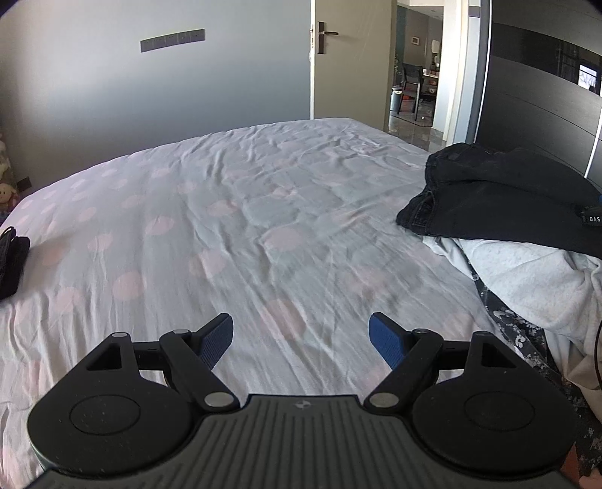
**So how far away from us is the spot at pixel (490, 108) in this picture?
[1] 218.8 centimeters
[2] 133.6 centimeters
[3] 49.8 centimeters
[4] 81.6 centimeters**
2

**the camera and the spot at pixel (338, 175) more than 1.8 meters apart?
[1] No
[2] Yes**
1

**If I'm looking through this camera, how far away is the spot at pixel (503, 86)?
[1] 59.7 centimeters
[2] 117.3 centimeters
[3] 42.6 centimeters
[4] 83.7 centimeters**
2

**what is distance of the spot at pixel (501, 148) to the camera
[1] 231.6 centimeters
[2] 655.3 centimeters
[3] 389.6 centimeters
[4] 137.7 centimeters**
4

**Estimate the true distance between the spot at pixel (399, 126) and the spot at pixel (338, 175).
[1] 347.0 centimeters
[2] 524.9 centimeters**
1

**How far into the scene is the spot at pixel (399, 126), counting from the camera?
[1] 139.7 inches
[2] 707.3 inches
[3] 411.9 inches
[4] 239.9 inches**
1

